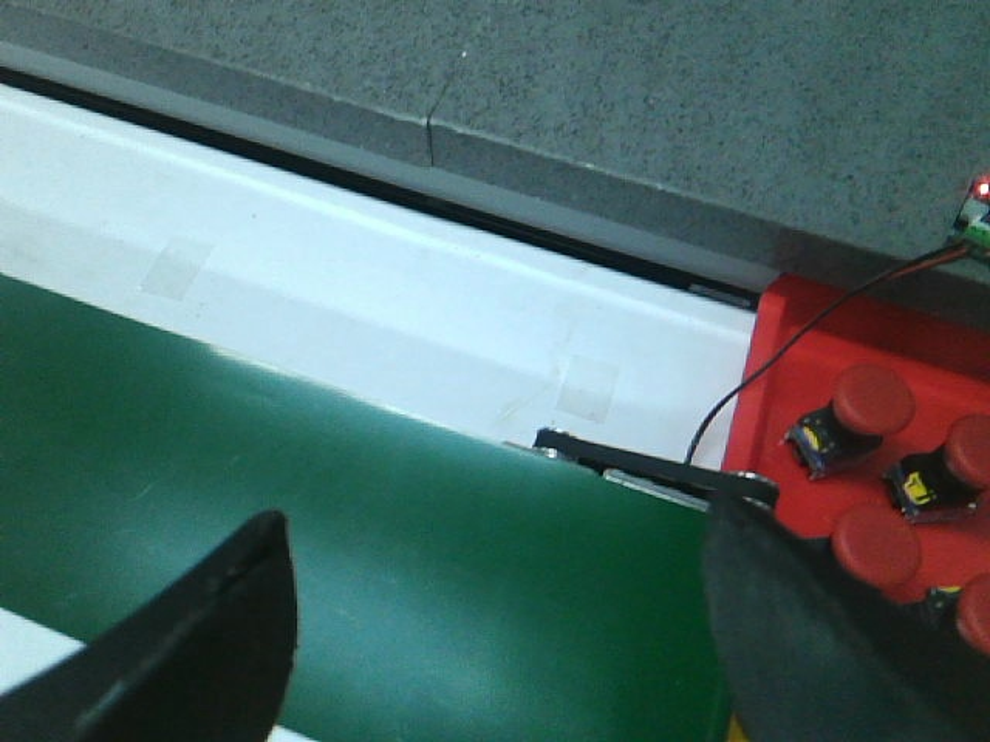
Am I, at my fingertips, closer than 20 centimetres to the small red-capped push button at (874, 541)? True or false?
False
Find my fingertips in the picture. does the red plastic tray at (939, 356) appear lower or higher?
Higher
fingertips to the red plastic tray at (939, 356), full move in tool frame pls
Right by 26.1 centimetres, down by 9.1 centimetres, forward by 33.1 centimetres
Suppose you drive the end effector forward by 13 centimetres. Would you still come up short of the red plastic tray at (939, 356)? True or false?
True
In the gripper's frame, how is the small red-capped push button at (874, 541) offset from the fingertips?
Right by 16.8 centimetres, down by 13.0 centimetres, forward by 19.7 centimetres
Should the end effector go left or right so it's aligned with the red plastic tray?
Right
